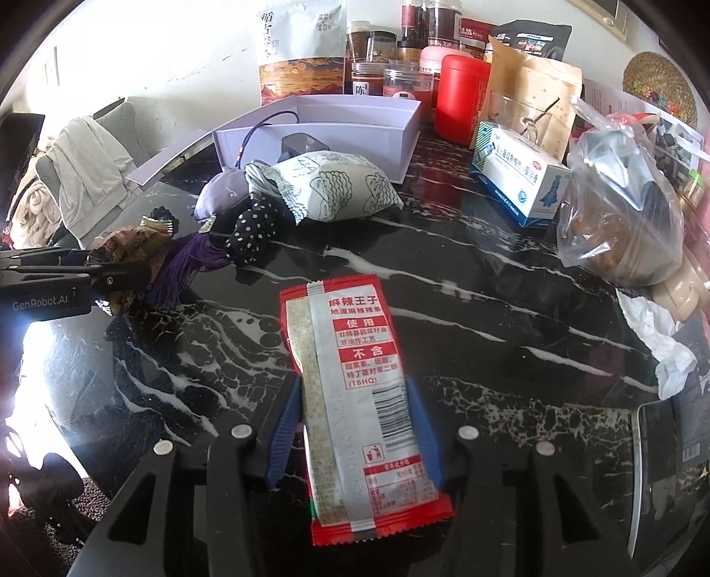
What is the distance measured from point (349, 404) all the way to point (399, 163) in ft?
0.735

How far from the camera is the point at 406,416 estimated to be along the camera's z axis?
0.108 m

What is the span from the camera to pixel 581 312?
0.159 meters

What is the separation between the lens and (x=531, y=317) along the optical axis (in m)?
0.157

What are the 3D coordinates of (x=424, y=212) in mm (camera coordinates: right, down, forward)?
(63, -83, 225)

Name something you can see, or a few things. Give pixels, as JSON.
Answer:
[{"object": "clear plastic bag", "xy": [621, 213]}]

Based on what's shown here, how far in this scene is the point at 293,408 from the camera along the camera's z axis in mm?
98

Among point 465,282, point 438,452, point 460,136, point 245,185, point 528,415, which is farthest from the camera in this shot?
point 460,136

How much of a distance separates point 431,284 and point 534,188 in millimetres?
146

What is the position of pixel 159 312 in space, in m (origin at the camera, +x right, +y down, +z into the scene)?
(-0.138, 0.004, 0.158)

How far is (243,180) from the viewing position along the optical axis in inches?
7.92

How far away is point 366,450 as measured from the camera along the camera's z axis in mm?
99

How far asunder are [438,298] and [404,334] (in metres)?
0.036

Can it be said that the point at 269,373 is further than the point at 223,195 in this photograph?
No

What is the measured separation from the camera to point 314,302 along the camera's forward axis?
14.8 centimetres

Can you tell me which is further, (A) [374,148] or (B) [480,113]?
(B) [480,113]

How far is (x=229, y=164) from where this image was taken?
28.1 centimetres

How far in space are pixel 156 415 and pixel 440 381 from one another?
0.159 m
